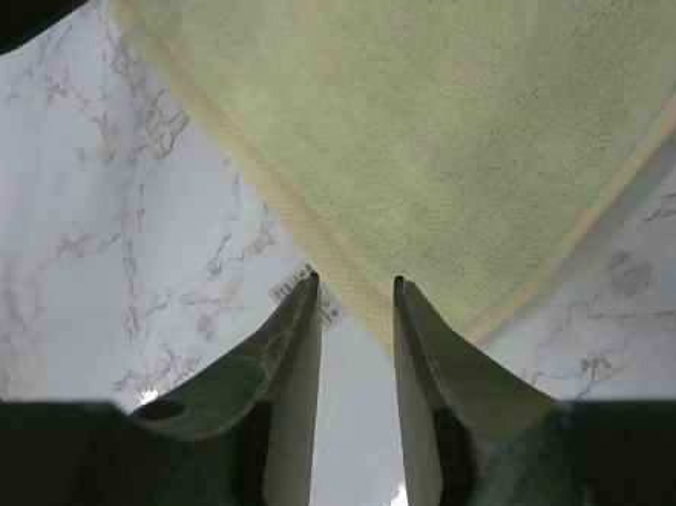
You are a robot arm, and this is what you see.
Input: Work out how far the gripper fingertips are from the towel near 439,40.
Options: 5.0cm | 10.1cm
Output: 10.1cm
